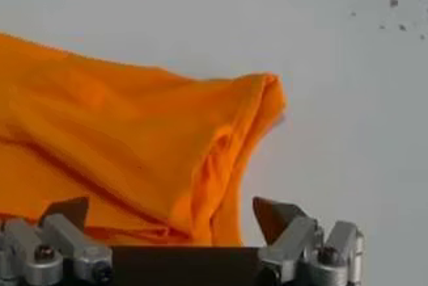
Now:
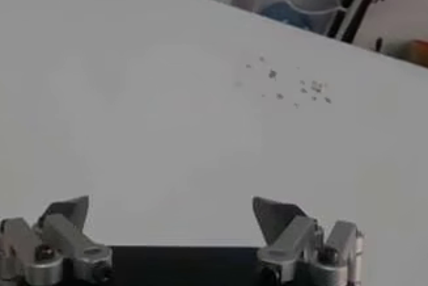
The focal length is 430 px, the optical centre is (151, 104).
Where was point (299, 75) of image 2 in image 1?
[424, 3]
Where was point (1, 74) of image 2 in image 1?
[106, 6]
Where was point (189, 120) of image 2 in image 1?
[298, 53]
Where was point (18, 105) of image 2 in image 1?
[125, 37]
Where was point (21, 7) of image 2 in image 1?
out of view
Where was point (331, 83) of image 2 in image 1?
out of view
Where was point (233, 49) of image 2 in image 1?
out of view
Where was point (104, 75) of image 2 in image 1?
[207, 6]
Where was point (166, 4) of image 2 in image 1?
out of view
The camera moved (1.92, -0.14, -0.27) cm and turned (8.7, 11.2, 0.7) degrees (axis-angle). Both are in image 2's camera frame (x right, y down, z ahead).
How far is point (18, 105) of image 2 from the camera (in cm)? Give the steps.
Match in image 1: (125, 37)
Lens distortion: small
Corrected for the turn = (125, 37) rotated by (-8.7, -11.2, -0.7) degrees = (39, 103)
Shift in x = 39 - 18 = 21 px
Pixels from centre = 39 - 151 = -112 px
Depth = (focal length × move right - pixels from centre × move ahead) / shift = (430 × 1.92 - (-112) × (-0.27)) / 21 = (825.6 - 30.24) / 21 = 795.36 / 21 = 37.9 cm
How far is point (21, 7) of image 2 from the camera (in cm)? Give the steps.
Match in image 1: out of view, so can't triangulate
Depth ≈ 51.2 cm
